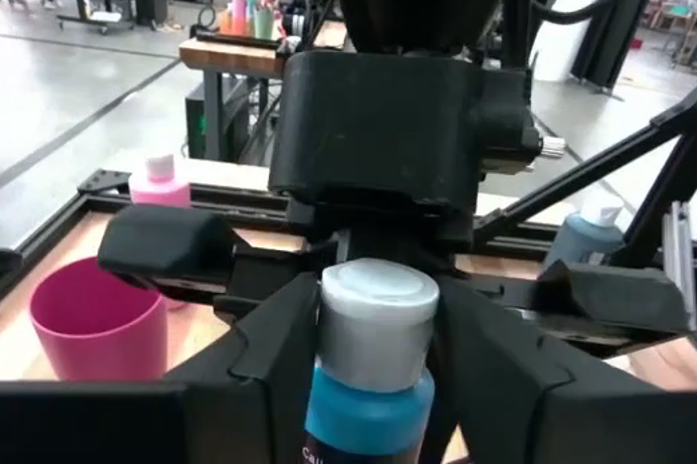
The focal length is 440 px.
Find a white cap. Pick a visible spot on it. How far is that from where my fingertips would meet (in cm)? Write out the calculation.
Where the fingertips would meet: pixel (376, 302), depth ≈ 11.0 cm
White cap: pixel (379, 294), depth ≈ 9.6 cm
Ahead = object depth − fingertip depth = 9.6 − 11.0 = -1.4 cm
Right of the fingertips ≈ -0.1 cm
Down from the fingertips ≈ -0.4 cm
Distance = √(ahead² + right² + down²) = √((-1.4)² + (-0.1)² + (-0.4)²) = 1.5 cm
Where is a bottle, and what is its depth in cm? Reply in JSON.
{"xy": [373, 383], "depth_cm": 9.6}
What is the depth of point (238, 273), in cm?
14.7
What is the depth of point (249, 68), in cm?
143.7
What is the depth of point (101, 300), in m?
0.30
